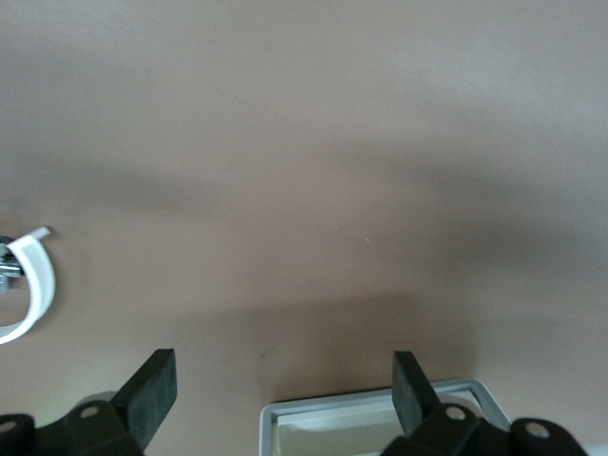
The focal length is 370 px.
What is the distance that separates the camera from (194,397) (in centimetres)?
46.1

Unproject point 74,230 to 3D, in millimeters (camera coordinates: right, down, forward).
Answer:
(-232, -2, 365)

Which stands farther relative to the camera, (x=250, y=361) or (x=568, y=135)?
(x=250, y=361)

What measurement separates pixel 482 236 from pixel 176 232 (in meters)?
0.323

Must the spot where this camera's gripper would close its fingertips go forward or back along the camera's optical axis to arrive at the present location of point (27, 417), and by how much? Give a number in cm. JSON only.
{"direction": "back", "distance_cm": 4.6}

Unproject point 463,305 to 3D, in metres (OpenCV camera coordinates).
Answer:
(0.184, 0.086, 0.432)

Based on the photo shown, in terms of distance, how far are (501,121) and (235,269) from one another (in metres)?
0.303

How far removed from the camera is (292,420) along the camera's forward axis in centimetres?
45.1

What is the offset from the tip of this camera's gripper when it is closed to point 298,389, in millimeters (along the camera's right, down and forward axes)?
(0, 139, 303)

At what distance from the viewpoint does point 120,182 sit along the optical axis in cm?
35.0

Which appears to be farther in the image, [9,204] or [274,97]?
[9,204]

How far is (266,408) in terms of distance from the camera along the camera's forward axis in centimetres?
46.1

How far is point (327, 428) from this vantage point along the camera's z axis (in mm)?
460

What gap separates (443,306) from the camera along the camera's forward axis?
43.1 cm

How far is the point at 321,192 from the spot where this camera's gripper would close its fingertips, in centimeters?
22.8

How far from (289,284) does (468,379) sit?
274mm

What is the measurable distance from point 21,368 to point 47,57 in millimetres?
348

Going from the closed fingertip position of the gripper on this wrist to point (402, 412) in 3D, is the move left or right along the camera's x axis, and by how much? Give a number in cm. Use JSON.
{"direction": "right", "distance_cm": 4.5}

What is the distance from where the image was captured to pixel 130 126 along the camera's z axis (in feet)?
1.085

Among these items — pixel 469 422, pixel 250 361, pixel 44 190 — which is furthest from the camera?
pixel 250 361

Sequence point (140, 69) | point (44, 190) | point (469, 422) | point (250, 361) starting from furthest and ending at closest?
1. point (250, 361)
2. point (44, 190)
3. point (140, 69)
4. point (469, 422)

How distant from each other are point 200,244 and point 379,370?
27.1 centimetres

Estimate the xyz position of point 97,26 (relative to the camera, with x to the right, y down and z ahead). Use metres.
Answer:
(-0.172, -0.169, 0.299)

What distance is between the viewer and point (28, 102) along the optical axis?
31.8 cm

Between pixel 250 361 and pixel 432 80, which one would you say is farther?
pixel 250 361

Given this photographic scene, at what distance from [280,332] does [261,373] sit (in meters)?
0.067

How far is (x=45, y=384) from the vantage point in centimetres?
43.8
